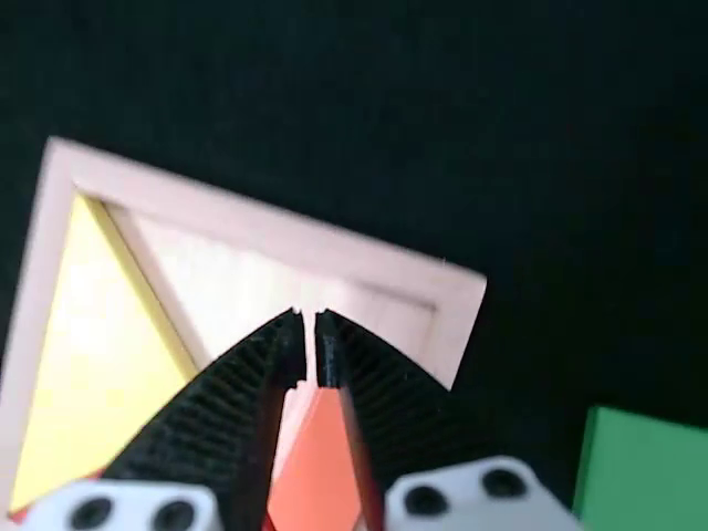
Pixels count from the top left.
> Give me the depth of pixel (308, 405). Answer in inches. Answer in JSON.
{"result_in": 5.8}
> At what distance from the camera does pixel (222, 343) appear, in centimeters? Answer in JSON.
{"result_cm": 14.7}
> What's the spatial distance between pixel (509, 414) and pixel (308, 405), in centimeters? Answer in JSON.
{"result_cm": 5.9}
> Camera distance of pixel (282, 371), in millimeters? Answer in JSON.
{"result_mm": 110}
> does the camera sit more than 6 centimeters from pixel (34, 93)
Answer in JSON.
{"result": true}
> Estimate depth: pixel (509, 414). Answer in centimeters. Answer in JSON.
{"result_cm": 14.8}
